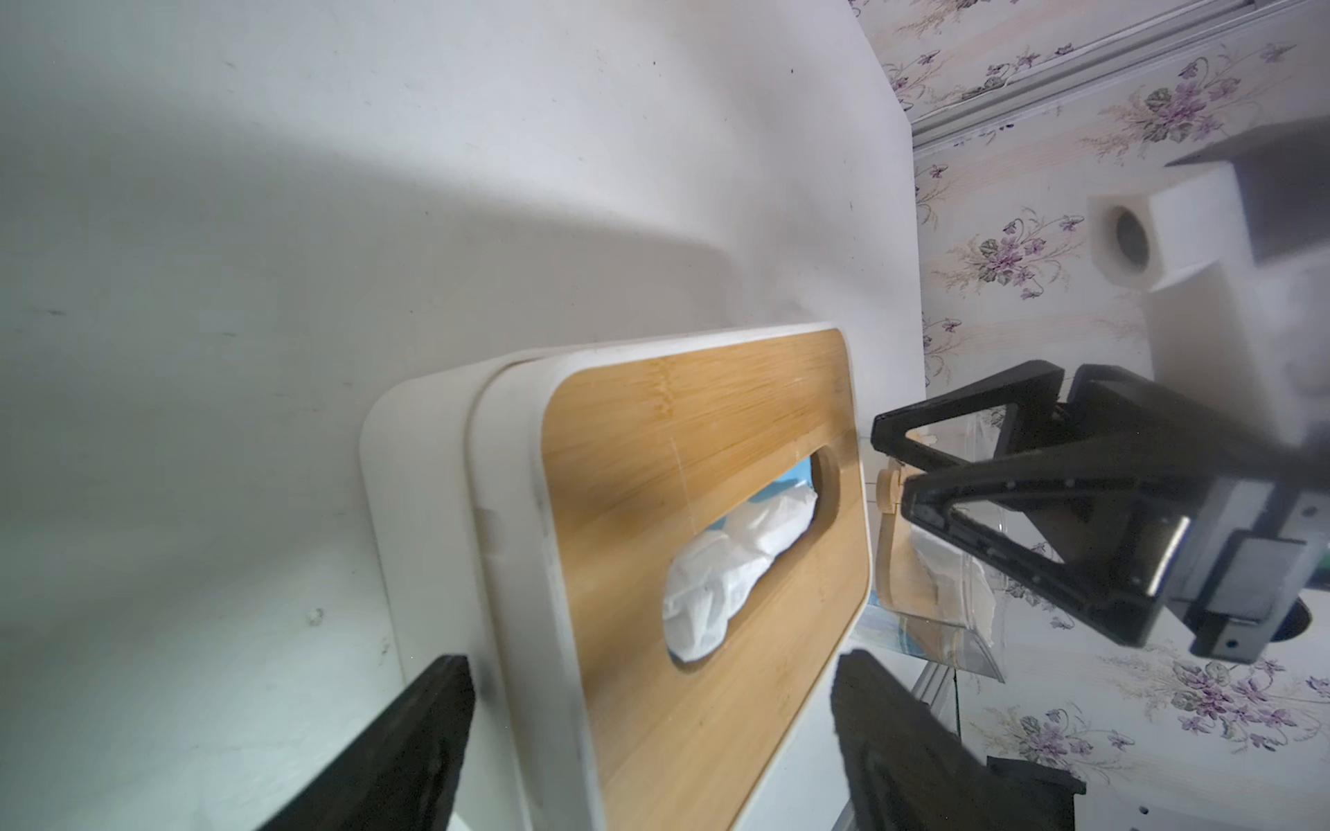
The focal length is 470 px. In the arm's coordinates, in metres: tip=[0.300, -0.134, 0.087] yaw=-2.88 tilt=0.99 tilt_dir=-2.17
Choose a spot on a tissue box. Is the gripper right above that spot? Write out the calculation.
Tissue box: pixel (551, 469)
Going straight down, the gripper lands at: (649, 670)
Offset right in the picture ≈ -0.027 m
Offset up in the picture ≈ 0.039 m
Picture right, in the arm's axes = (cos(yaw), sin(yaw)) = (cos(-2.88), sin(-2.88)) = (-0.966, -0.259)
Picture up, in the arm's axes = (-sin(yaw), cos(yaw)) = (0.259, -0.966)
Move = offset right × picture right + offset up × picture up = -0.027 × (-0.966, -0.259) + 0.039 × (0.259, -0.966) = (0.036, -0.031) m
Target = tip + move = (0.300, -0.134) + (0.036, -0.031) = (0.336, -0.165) m
Length of the move = √(0.036² + (-0.031)²) = 0.048 m
Lined up (within 0.02 m)? 0.048 ≥ 0.02, so no
